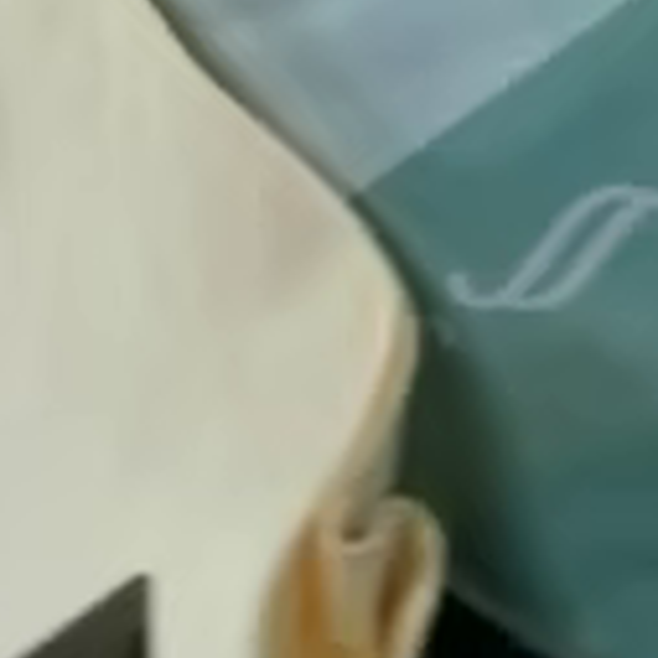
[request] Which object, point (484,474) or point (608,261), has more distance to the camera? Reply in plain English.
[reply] I think point (484,474).
